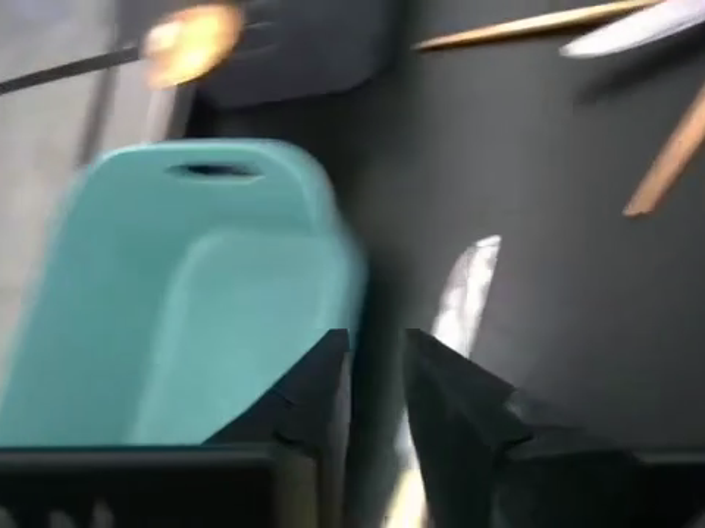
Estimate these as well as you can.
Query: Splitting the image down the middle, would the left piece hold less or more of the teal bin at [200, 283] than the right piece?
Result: more
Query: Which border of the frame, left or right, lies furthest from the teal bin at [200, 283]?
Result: right
